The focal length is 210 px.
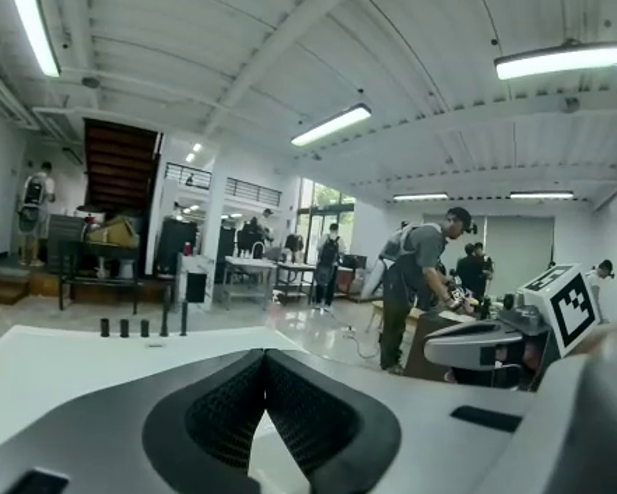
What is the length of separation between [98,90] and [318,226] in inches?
195.50

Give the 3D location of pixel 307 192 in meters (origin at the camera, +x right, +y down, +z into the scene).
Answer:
(-0.011, -1.316, 5.056)

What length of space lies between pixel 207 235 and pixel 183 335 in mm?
2443

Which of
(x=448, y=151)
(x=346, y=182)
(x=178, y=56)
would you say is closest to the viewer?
(x=178, y=56)

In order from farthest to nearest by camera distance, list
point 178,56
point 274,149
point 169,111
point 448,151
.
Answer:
point 274,149
point 448,151
point 169,111
point 178,56

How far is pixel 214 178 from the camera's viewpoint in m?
3.21

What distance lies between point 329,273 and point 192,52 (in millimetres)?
4086

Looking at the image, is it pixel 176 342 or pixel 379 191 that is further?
pixel 379 191

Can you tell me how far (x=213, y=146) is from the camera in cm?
325.9

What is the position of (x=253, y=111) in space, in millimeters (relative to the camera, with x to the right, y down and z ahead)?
(-712, -1967, 2652)

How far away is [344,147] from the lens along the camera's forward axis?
139.17 inches

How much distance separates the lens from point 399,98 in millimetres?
2159

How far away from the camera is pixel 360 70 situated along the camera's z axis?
1806 millimetres

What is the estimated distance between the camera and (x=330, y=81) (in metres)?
2.03

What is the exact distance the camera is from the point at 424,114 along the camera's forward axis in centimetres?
235.7

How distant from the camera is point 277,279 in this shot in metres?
4.40

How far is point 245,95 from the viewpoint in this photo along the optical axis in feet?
7.51

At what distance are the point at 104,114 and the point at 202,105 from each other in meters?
1.55

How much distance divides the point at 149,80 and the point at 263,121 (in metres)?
1.73

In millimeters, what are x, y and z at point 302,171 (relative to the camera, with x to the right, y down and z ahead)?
(-87, -1664, 4538)

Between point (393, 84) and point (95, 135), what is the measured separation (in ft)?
15.07

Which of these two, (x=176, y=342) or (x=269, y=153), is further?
(x=269, y=153)

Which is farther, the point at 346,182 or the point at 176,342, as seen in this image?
the point at 346,182
